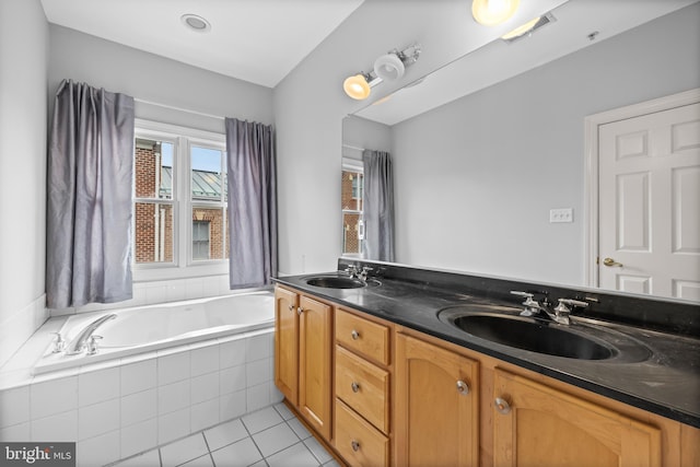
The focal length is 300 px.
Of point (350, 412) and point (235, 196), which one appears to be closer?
point (350, 412)

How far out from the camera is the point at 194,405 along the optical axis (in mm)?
1762

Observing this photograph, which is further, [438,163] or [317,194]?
[317,194]

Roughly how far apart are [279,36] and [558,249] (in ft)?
7.84

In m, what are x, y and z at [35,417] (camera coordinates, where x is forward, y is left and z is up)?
(1.36, 1.41, -0.83)

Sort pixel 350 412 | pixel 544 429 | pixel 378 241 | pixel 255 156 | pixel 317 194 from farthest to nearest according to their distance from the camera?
1. pixel 255 156
2. pixel 317 194
3. pixel 378 241
4. pixel 350 412
5. pixel 544 429

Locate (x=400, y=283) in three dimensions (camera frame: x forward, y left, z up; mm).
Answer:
(1743, -293, -290)

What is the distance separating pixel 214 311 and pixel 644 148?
9.54 feet

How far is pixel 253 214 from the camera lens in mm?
2967

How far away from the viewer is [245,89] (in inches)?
119

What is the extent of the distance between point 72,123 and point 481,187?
2.78 metres

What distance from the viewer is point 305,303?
164 cm

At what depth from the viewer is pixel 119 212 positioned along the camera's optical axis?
2.37 meters

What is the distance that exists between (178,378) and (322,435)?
87 centimetres

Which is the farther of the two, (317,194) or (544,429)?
(317,194)

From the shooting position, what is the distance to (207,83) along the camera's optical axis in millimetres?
2816

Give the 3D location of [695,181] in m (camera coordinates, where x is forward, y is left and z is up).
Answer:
(0.83, -0.95, 0.14)

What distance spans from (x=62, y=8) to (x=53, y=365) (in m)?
2.31

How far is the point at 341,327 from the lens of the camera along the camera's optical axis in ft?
4.57

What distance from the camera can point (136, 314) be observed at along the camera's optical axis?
92.3 inches

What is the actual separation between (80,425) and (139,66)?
2.58m

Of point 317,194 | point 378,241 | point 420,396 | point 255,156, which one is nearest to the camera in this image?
point 420,396

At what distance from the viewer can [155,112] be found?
2588mm
